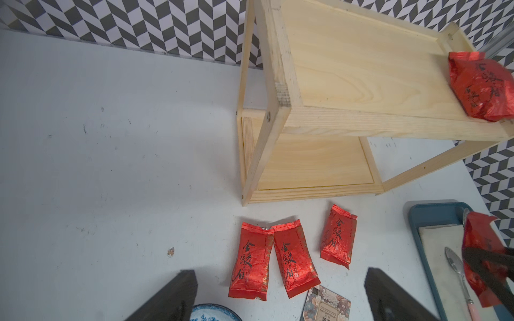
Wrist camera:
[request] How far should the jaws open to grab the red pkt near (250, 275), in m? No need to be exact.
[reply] approximately 0.05m
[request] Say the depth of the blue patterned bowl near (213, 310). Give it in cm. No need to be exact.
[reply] approximately 23cm
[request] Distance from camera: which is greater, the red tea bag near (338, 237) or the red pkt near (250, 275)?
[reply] the red tea bag
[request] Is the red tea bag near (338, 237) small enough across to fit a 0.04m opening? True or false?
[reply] false
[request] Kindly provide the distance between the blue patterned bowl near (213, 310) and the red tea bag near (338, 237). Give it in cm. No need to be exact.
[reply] approximately 22cm
